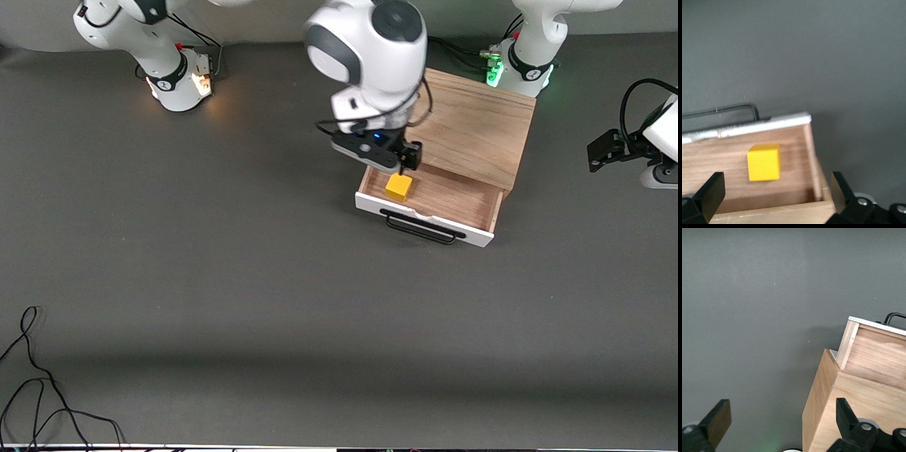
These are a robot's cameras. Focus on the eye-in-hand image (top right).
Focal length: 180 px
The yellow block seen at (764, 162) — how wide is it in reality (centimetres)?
5 centimeters

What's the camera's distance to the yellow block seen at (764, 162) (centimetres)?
30 centimeters

